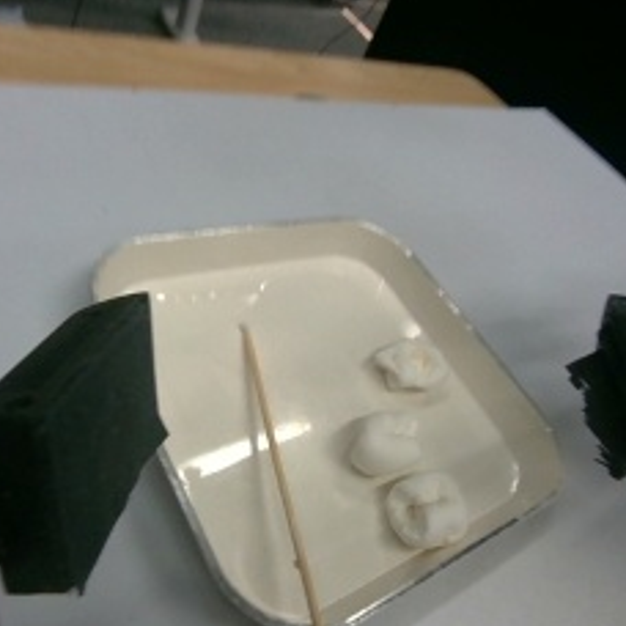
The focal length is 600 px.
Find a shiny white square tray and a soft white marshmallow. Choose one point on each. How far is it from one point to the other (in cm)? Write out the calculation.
Shiny white square tray: pixel (333, 292), depth ≈ 27.2 cm
Soft white marshmallow: pixel (426, 501), depth ≈ 20.0 cm
Offset across the image ≈ 7.8 cm
Depth offset = 27.2 − 20.0 = 7.2 cm
Total distance = √(offset across the image² + depth offset²) = √(7.8² + 7.2²) = 10.6 cm
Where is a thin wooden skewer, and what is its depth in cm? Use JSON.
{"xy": [248, 339], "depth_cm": 23.4}
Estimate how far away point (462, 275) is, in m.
0.32
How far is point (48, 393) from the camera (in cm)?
6.7
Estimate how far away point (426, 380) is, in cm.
25.0
